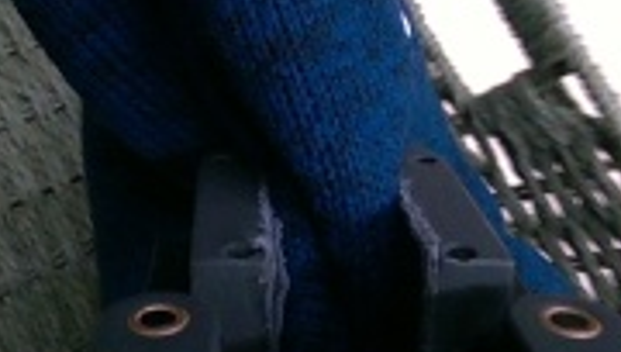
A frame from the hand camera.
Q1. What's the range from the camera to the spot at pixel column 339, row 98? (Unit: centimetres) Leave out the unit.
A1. 9.5

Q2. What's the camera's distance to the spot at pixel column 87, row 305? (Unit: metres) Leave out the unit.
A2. 0.236

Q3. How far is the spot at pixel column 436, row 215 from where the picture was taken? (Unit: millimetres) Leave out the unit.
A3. 88

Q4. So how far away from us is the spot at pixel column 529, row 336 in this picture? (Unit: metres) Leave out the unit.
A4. 0.073

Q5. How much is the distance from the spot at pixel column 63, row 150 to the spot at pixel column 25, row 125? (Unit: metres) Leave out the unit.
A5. 0.015

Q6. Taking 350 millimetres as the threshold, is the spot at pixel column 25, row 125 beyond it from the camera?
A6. no

